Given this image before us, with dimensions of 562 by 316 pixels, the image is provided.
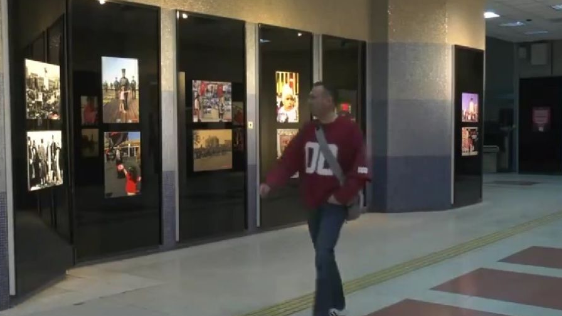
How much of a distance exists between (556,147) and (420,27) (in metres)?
11.0

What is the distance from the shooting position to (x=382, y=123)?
11.4m

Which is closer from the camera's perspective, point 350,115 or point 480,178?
point 350,115

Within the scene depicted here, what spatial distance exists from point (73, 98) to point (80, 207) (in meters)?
1.18

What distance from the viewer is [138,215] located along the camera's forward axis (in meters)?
7.49

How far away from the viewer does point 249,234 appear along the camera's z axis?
29.7 feet

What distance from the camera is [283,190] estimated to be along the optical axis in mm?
9710

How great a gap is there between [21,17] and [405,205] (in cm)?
784

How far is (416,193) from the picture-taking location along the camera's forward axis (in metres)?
11.6

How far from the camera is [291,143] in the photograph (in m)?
4.86

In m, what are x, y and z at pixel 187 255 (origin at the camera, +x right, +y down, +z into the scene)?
(-1.09, 1.14, 7.58)

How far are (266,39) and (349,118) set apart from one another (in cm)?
468

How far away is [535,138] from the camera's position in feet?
68.4

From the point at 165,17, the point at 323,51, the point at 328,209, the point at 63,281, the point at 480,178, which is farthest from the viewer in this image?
the point at 480,178

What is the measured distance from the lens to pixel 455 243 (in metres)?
8.43

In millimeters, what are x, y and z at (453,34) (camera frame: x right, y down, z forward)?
(3090, -2211, 11851)

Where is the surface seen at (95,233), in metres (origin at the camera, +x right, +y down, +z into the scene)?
(-2.03, 0.83, 7.03)

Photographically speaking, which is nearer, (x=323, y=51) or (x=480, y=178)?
(x=323, y=51)

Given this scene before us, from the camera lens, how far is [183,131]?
26.2 ft

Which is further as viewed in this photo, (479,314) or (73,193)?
(73,193)

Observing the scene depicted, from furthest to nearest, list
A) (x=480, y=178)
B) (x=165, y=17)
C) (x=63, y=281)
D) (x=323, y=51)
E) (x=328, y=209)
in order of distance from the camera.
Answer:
1. (x=480, y=178)
2. (x=323, y=51)
3. (x=165, y=17)
4. (x=63, y=281)
5. (x=328, y=209)

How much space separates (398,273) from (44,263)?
136 inches

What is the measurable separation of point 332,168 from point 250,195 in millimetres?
4570
